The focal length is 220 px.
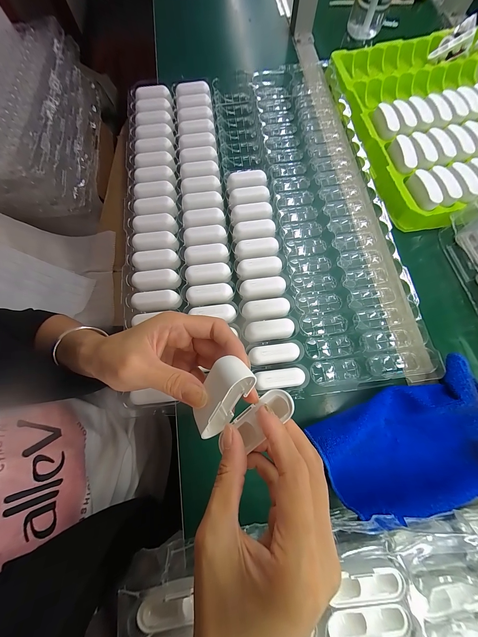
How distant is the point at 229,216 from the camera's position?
329mm

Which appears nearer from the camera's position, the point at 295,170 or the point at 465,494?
the point at 465,494

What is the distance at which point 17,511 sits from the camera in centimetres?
17.3

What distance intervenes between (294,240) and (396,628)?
413 mm

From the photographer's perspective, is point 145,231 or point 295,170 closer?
point 145,231

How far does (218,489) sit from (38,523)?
170 mm

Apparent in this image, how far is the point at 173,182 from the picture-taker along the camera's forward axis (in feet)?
1.15

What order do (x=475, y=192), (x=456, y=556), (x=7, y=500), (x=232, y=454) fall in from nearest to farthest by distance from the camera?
(x=232, y=454)
(x=7, y=500)
(x=456, y=556)
(x=475, y=192)

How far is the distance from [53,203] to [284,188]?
2.435 feet

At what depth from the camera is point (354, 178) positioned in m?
0.36

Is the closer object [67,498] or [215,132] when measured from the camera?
[67,498]

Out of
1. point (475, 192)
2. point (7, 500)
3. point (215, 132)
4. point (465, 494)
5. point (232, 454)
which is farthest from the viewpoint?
point (215, 132)

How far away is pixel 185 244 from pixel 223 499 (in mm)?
297

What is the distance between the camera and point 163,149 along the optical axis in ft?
1.20

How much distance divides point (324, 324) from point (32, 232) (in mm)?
896

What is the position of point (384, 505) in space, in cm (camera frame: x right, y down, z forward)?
(14.7, 19.0, 22.0)

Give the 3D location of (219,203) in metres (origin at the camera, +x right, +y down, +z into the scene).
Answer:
(-0.031, -0.177, 0.334)

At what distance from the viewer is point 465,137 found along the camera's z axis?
34.6cm

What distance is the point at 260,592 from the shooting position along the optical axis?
0.10 meters

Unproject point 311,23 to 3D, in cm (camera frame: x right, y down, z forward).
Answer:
(14.5, -59.2, 43.6)

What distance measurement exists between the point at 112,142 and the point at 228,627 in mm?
1564

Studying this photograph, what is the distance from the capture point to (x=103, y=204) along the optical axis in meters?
0.83

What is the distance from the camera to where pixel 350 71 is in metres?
0.44
